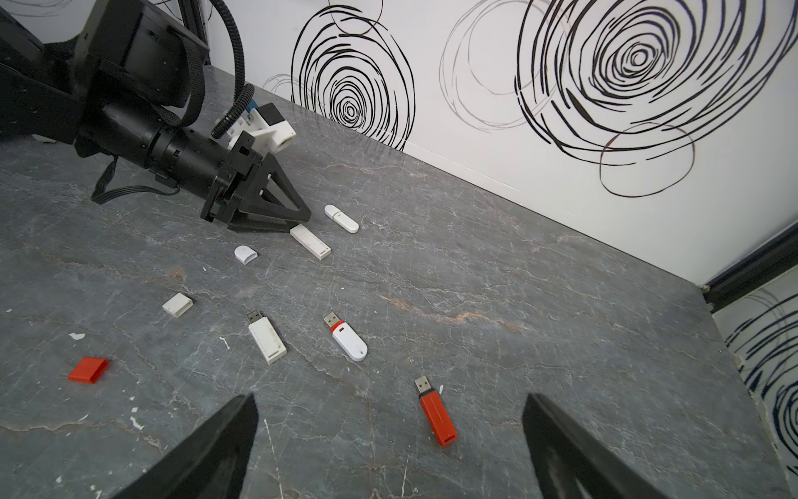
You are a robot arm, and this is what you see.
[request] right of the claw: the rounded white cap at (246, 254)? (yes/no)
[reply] No
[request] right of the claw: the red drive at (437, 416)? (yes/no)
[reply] Yes
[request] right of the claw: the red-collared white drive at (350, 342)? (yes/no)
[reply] No
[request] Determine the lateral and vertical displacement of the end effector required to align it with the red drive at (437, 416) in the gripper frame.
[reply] Right by 3.9 cm, then down by 14.2 cm
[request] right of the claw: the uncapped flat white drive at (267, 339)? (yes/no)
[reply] No
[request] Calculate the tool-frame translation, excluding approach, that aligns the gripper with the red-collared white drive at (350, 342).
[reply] Left by 4.2 cm, then down by 11.1 cm
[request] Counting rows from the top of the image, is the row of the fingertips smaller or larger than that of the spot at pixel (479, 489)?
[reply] Smaller
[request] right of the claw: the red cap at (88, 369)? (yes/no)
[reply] No
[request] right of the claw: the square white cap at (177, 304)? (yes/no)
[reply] No
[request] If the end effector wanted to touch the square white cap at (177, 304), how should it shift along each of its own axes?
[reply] Left by 20.4 cm, then down by 7.5 cm, then forward by 15.1 cm
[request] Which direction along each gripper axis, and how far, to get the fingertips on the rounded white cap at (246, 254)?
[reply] Left by 16.8 cm, then down by 6.1 cm, then forward by 21.9 cm
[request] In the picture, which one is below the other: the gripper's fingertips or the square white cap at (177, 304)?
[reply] The gripper's fingertips
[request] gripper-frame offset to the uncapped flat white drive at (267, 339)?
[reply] Left by 11.6 cm, then down by 9.9 cm, then forward by 13.3 cm
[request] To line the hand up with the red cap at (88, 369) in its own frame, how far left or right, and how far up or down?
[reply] Left by 23.7 cm, then down by 8.8 cm
